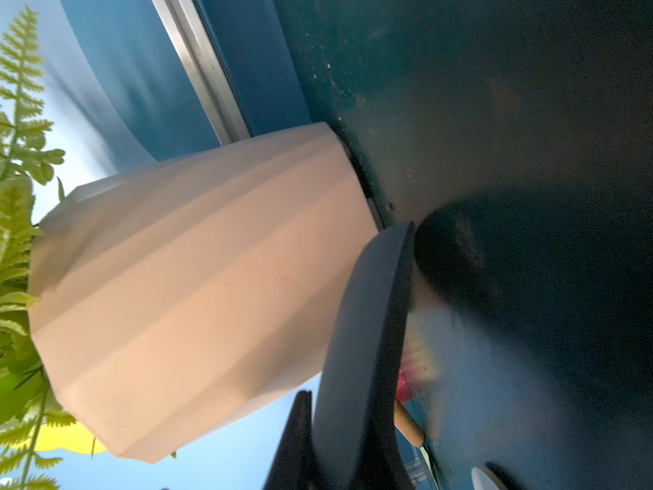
Tell me if the spot at (501, 222) is beyond 0.03 m from the camera. Write 1 for yes and 0 for no.
Answer:
1
Tell me if the spot at (541, 486) is beyond 0.17 m from the camera. Write 1 for yes and 0 for no.
Answer:
0
Tell me if the spot at (272, 206) is beyond 0.1 m from the camera. Write 1 for yes and 0 for no.
Answer:
1
Tell me if the spot at (44, 376) is beyond 0.098 m from the camera. Write 1 for yes and 0 for no.
Answer:
1
Tell me if the spot at (319, 136) is beyond 0.39 m from the camera. Write 1 for yes and 0 for no.
Answer:
0
Tell me if the spot at (322, 301) is beyond 0.39 m from the camera. Write 1 for yes and 0 for no.
Answer:
0
